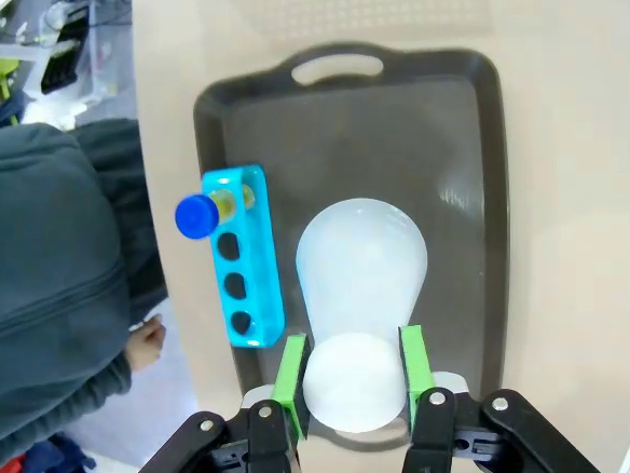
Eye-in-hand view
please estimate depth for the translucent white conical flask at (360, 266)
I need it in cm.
around 18.8 cm
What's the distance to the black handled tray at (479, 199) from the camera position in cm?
around 34.3 cm
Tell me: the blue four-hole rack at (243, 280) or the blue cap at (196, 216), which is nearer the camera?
the blue cap
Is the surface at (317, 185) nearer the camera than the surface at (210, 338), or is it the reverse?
the surface at (317, 185)
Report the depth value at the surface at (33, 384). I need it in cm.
around 35.2 cm
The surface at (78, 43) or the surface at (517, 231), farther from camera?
the surface at (78, 43)
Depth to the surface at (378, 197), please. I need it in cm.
around 36.5 cm
